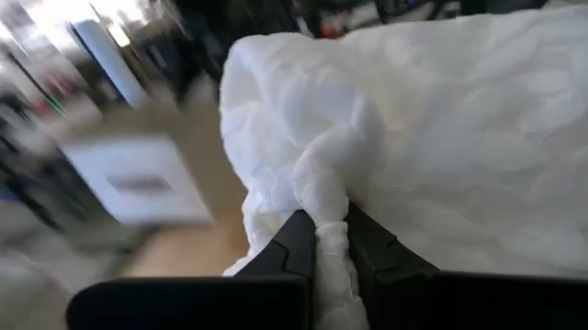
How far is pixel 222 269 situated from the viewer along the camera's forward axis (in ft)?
1.616

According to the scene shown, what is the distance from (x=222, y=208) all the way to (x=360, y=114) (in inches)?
22.11

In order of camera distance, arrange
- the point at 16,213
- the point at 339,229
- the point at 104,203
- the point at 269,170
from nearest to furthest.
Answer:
1. the point at 339,229
2. the point at 269,170
3. the point at 104,203
4. the point at 16,213

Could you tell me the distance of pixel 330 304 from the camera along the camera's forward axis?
0.233ft

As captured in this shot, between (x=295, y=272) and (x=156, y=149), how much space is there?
521 millimetres

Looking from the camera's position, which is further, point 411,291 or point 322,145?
point 322,145

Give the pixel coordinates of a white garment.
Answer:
(423, 137)

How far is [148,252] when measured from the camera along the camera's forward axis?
0.619m

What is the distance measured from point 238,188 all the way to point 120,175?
238mm

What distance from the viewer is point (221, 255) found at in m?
0.523

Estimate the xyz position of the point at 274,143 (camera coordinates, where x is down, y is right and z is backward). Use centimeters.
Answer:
(-0.9, -0.8, -11.4)

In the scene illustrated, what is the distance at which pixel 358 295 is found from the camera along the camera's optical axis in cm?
6.9

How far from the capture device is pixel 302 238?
0.076 m

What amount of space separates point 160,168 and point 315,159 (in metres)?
0.516

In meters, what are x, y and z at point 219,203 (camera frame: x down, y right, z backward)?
(0.072, -0.158, -0.613)

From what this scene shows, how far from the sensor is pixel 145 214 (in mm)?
642

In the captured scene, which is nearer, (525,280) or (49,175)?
(525,280)

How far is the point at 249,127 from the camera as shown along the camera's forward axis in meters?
0.125
